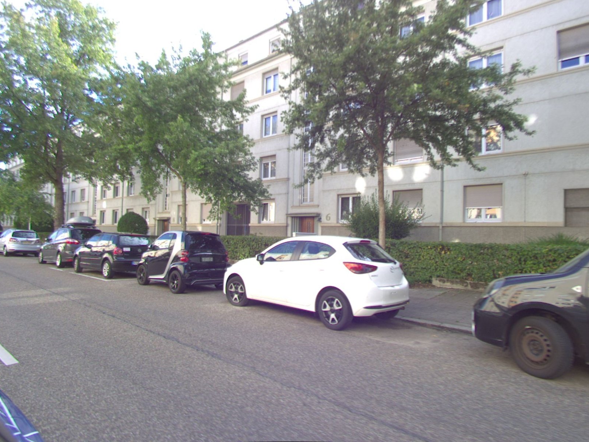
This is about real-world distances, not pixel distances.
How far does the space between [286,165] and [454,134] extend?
48.1 feet

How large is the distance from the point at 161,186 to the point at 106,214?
93.9 ft

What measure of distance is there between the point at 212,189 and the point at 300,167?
867 cm

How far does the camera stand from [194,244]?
9.13m

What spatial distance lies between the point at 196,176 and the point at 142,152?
4337 millimetres

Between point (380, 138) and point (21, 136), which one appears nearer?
point (380, 138)

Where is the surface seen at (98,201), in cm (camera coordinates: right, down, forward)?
(-2423, -236, 4515)

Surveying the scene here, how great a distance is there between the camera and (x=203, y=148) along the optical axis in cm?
1536

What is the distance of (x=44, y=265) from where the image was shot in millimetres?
15509

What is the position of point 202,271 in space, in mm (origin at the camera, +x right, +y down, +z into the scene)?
(-2270, 1200, 9049)

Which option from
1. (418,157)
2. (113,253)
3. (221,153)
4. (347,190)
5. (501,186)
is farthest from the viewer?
(347,190)

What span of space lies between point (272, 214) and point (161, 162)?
1023 centimetres

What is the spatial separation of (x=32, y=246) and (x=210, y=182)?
12651 mm

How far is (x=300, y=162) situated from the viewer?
2426cm

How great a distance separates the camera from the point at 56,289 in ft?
29.6

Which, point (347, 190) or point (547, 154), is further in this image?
point (347, 190)

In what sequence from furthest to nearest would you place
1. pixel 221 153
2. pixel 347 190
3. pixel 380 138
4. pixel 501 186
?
pixel 347 190
pixel 501 186
pixel 221 153
pixel 380 138

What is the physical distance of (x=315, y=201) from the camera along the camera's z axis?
75.7ft

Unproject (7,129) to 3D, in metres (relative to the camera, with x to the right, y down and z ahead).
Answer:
(-21.00, -6.54, 26.70)

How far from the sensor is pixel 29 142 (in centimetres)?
2922

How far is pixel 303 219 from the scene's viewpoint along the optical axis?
24163mm

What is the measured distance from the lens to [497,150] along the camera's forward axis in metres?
16.5
